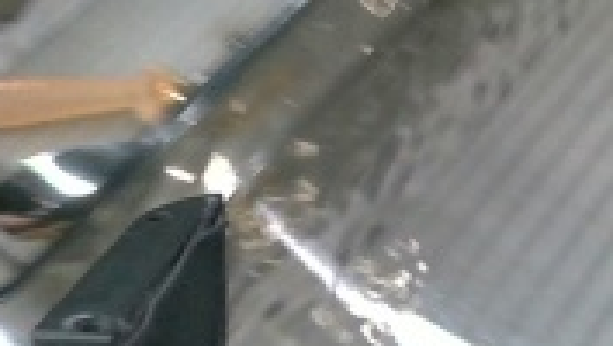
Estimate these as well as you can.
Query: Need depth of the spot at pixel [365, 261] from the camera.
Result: Looks like 23.1 cm.
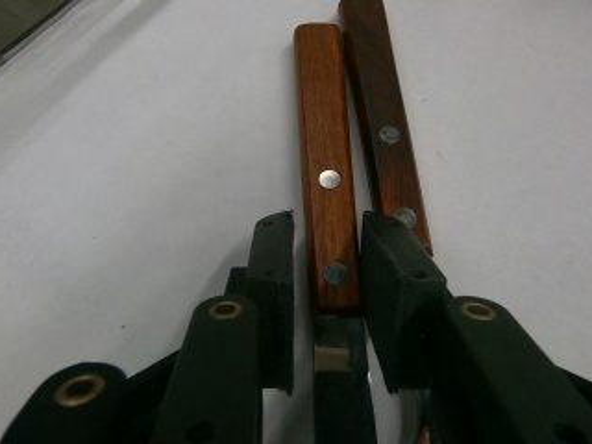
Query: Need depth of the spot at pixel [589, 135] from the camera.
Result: Looks like 12.9 cm.
